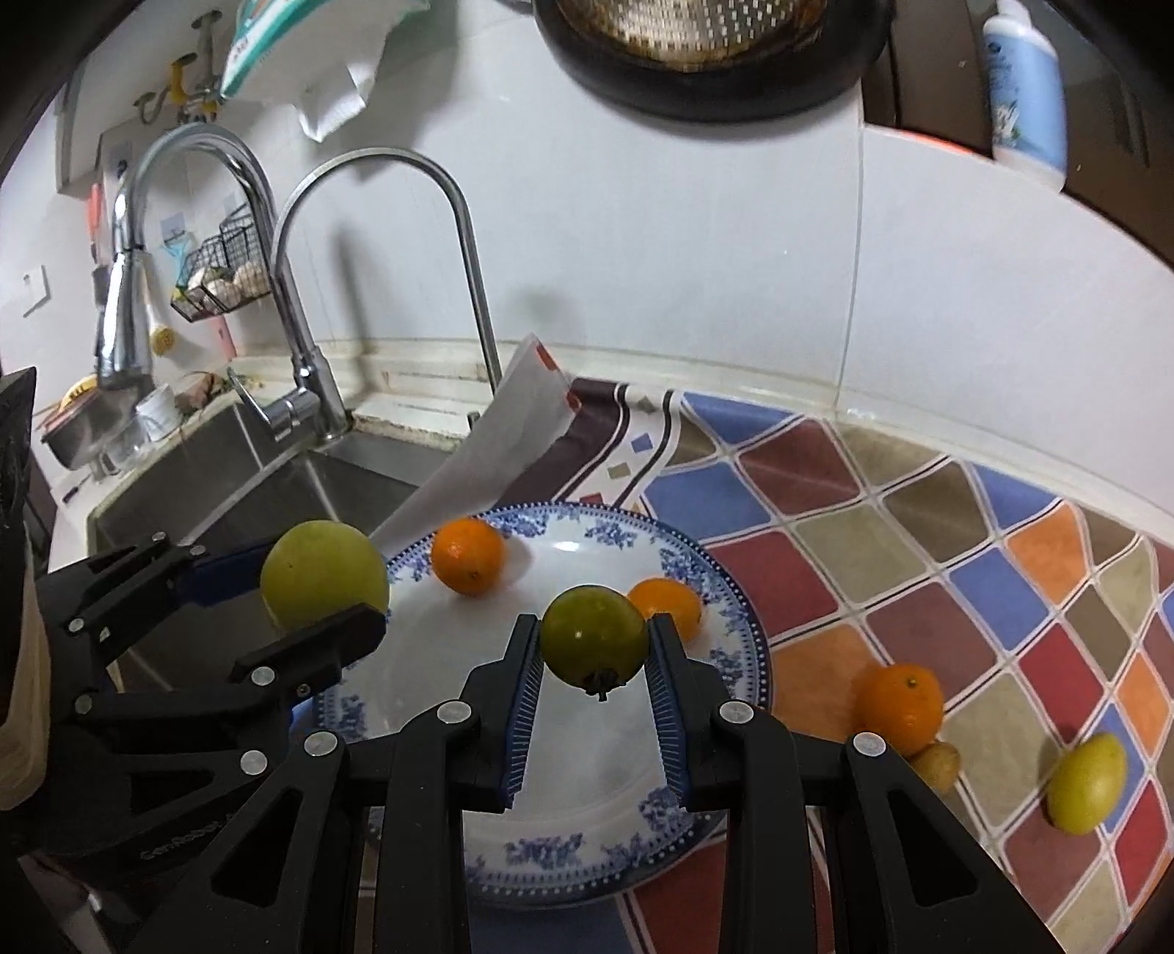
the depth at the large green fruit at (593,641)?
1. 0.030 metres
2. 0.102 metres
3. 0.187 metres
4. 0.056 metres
2
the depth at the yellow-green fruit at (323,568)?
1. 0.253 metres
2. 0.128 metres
2
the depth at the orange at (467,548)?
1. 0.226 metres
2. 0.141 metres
1
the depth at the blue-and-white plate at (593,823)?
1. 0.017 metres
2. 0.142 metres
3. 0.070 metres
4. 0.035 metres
2
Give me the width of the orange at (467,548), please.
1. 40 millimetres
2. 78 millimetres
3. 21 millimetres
1
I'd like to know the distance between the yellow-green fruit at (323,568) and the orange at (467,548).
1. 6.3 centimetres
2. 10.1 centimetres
2
